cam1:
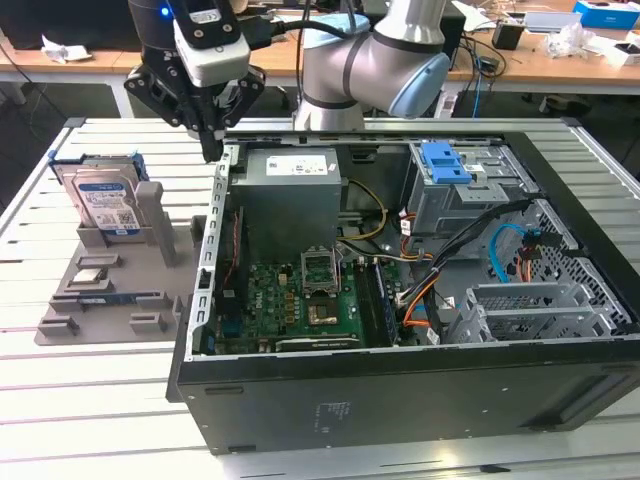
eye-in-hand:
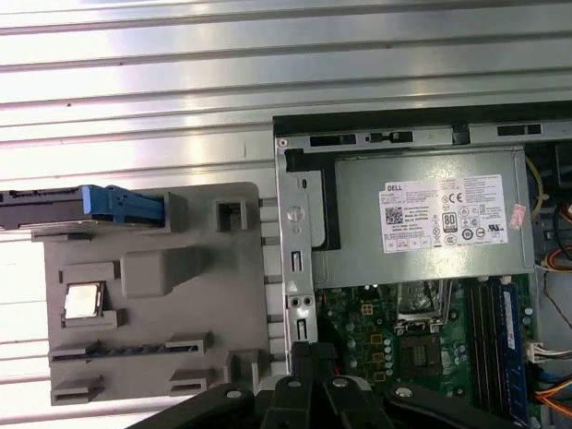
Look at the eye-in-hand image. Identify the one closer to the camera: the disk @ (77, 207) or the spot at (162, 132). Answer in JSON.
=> {"answer": "disk @ (77, 207)"}
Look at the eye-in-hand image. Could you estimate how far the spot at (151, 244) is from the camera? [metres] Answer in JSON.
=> {"answer_m": 0.366}
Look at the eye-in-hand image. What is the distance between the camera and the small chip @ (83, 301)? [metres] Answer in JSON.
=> {"answer_m": 0.353}
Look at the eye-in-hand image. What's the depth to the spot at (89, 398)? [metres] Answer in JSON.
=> {"answer_m": 0.338}
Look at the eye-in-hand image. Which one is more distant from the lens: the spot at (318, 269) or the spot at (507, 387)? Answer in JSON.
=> {"answer": "spot at (507, 387)"}
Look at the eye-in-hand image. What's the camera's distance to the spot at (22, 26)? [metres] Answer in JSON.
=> {"answer_m": 0.385}
